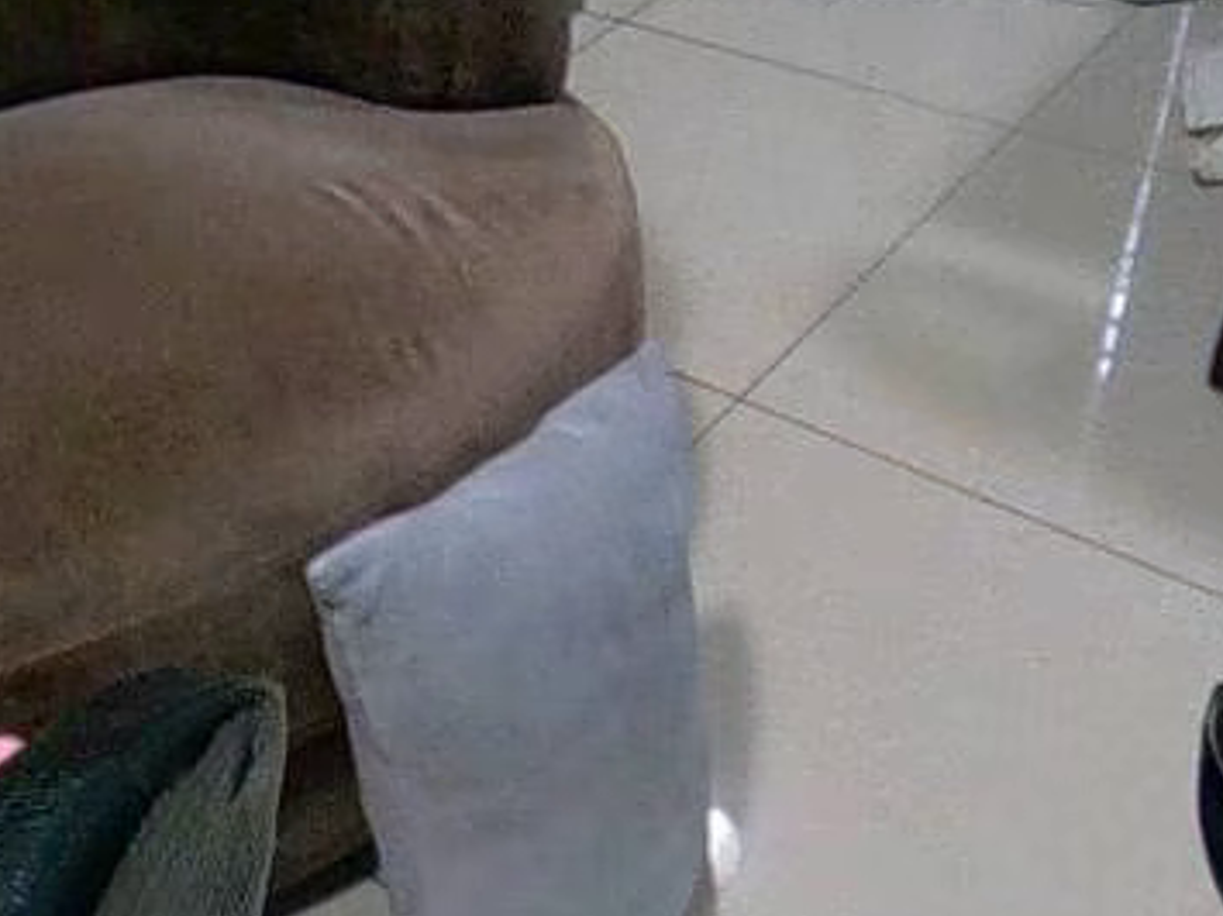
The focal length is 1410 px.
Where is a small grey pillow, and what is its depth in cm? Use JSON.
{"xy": [511, 628], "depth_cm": 63.4}
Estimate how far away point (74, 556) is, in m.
0.653
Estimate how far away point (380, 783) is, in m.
0.687
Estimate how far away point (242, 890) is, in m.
0.096
